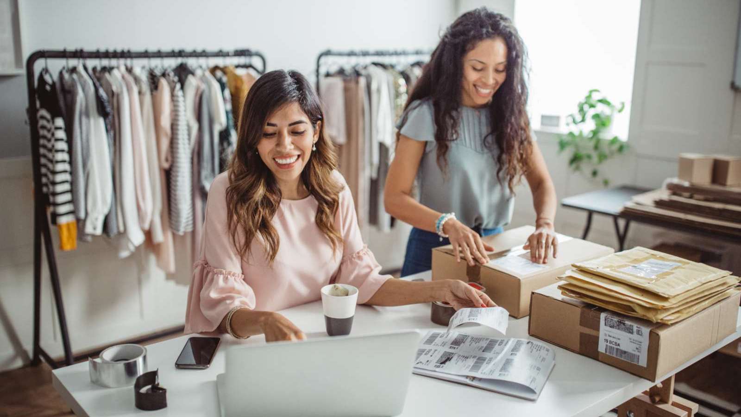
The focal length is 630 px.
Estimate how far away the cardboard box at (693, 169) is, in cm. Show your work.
Edge pixels: (678, 168), (713, 168)
Real size across the line of sight ≈ 15.4 cm
Size in the image = 713 - 678 = 35 px
Depth = focal length · real size / size in the image = 630 · 15.4 / 35 = 277.2 cm
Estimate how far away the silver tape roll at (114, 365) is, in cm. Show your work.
Edge pixels: (88, 365), (147, 365)
Real size across the line of sight ≈ 11.7 cm
Size in the image = 147 - 88 = 59 px
Depth = focal length · real size / size in the image = 630 · 11.7 / 59 = 124.9 cm
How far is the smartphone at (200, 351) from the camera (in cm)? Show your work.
Edge pixels: (175, 367), (220, 338)
Real size across the line of sight ≈ 11.5 cm
Size in the image = √((220 - 175)² + (367 - 338)²) = 54 px
Depth = focal length · real size / size in the image = 630 · 11.5 / 54 = 134.2 cm
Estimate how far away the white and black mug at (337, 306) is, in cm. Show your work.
Edge pixels: (339, 283), (339, 336)
Real size across the line of sight ≈ 11.7 cm
Size in the image = 336 - 283 = 53 px
Depth = focal length · real size / size in the image = 630 · 11.7 / 53 = 139.1 cm
